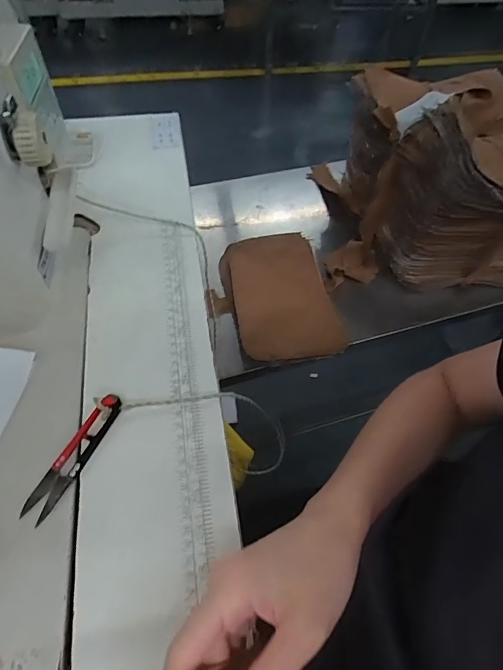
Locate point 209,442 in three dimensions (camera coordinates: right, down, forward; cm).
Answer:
(-3.4, 8.6, 34.4)

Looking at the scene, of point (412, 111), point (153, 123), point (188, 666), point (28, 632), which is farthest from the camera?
point (412, 111)

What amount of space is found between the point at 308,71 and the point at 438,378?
2.571 metres

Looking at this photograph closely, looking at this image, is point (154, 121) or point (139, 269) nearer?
point (139, 269)

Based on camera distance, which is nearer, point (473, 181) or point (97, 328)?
point (97, 328)

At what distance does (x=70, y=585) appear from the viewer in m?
0.288

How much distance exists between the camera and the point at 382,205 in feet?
2.450

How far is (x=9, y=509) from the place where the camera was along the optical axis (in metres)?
0.309

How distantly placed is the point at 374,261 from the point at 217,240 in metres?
0.299

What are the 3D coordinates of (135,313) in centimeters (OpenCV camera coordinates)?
(-11.1, -2.1, 41.5)

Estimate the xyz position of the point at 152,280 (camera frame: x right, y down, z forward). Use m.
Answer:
(-0.100, -0.055, 0.437)

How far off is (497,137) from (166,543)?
0.772m

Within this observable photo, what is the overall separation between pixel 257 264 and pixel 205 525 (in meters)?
0.501

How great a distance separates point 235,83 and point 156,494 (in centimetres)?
262.2

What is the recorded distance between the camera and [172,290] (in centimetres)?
42.8

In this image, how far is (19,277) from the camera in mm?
378

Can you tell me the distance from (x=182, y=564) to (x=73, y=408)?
0.150 meters

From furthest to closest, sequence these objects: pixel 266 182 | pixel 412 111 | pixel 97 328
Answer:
pixel 266 182 → pixel 412 111 → pixel 97 328

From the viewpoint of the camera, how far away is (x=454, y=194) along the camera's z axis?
621 mm

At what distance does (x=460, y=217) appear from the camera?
2.140ft

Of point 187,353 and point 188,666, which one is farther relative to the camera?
point 187,353

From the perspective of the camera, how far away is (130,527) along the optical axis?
306 millimetres

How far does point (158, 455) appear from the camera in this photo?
0.335m
